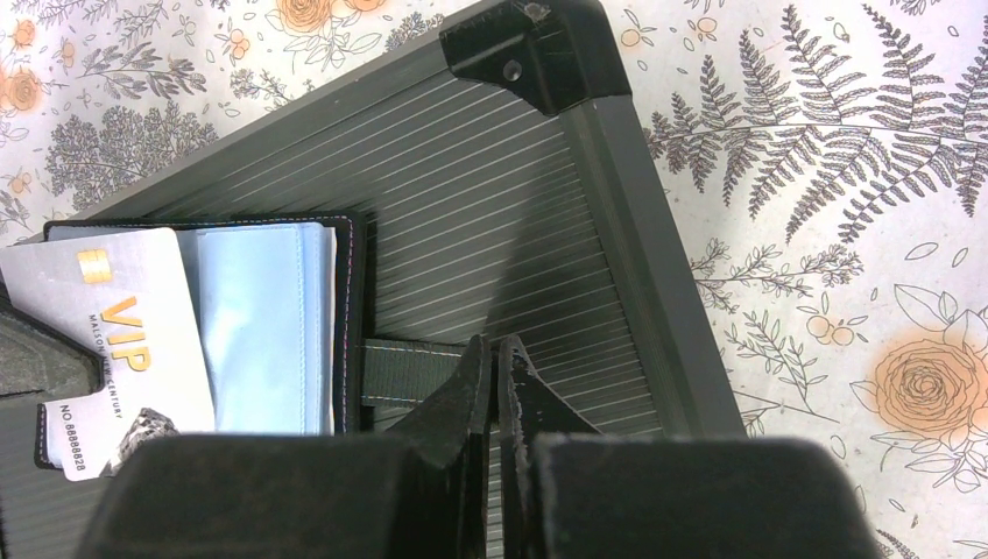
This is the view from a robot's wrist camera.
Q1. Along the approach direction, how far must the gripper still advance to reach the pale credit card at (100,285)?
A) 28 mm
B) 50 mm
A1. A

